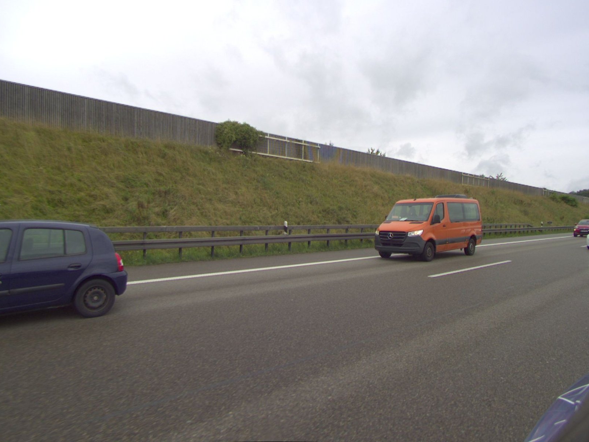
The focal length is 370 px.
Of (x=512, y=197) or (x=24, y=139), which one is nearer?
(x=24, y=139)

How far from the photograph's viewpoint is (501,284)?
852 centimetres

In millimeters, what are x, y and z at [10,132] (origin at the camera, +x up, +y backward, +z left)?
(4271, -17602, 14241)

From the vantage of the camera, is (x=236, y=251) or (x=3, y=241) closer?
(x=3, y=241)

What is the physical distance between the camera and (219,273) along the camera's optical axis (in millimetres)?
9500

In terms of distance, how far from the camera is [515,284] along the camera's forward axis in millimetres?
8619

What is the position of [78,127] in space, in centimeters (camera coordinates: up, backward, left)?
(533, -2110, 1283)

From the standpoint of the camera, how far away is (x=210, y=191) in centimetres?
2150

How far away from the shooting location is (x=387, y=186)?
35.7 m

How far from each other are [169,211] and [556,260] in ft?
53.4

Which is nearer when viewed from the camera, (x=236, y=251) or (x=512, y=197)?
(x=236, y=251)

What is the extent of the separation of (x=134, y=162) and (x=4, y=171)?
629cm

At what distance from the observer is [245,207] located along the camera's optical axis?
21.9 m

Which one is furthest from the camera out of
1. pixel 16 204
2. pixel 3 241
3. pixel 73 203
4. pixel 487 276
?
pixel 73 203

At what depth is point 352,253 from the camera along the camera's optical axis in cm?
1557

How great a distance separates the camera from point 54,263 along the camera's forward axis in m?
5.01

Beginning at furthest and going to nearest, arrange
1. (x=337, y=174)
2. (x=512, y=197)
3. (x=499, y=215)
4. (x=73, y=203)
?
(x=512, y=197) > (x=499, y=215) > (x=337, y=174) > (x=73, y=203)

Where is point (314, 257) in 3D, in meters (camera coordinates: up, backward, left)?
(-1.33, -14.03, -0.75)

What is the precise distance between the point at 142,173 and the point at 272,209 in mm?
7953

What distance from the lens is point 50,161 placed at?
1741 cm

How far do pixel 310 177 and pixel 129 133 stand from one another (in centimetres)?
1378

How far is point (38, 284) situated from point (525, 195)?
80.3 metres

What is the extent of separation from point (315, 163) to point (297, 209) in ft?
31.6
